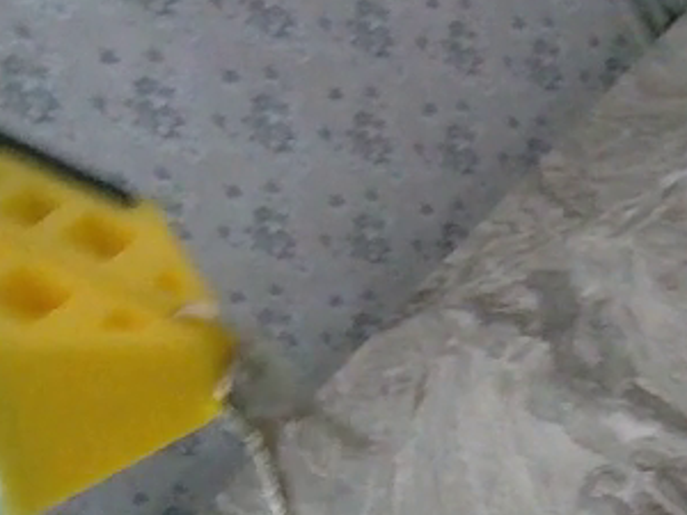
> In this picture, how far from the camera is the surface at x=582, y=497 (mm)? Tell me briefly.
Its depth is about 451 mm.
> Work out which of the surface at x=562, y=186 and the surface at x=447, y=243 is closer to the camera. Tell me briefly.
I'd say the surface at x=562, y=186.
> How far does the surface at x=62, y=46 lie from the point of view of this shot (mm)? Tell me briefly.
Roughly 688 mm from the viewpoint.
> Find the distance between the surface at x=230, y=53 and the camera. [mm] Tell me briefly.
The camera is 730 mm from the surface at x=230, y=53.
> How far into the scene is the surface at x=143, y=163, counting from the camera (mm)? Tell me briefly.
Looks like 720 mm.
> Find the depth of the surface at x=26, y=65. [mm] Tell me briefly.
Somewhere near 681 mm.
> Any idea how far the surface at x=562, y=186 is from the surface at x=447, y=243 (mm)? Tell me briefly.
149 mm
